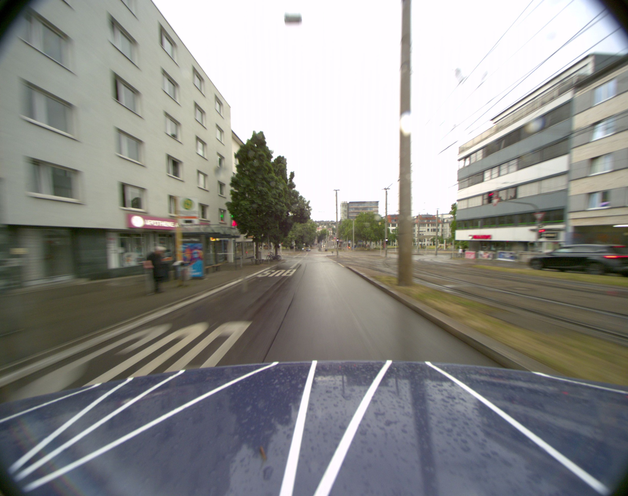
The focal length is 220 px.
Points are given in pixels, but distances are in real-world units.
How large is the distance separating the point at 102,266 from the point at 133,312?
7617 millimetres

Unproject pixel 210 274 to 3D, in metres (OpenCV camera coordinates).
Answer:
(-6.74, 1.51, 14.18)

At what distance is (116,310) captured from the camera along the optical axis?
5788 mm

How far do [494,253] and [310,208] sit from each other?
2254 centimetres

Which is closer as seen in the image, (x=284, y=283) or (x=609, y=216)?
(x=284, y=283)

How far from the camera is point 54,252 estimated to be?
9.67 m

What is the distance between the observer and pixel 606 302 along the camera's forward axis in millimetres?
6065

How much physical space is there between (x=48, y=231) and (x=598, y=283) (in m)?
21.9

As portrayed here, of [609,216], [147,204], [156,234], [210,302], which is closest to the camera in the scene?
[210,302]

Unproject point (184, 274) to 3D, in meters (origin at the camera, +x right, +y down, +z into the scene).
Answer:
(-4.93, 0.90, 8.29)

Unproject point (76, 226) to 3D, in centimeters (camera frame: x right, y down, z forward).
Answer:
(-995, -98, 917)

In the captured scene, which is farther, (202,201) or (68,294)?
(202,201)

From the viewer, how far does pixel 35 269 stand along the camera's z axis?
836cm

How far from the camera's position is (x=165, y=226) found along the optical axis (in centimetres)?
1398

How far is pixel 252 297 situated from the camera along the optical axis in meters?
7.89

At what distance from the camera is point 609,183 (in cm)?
1666

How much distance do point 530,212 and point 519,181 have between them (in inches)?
149

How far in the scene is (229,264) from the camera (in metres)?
23.1

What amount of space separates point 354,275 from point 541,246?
941 inches

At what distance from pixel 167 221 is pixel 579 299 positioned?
19095mm

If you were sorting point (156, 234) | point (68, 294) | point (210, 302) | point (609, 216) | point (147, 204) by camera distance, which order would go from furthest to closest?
1. point (609, 216)
2. point (156, 234)
3. point (147, 204)
4. point (68, 294)
5. point (210, 302)

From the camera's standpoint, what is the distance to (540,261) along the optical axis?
13.6m

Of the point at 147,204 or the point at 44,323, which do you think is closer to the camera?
the point at 44,323
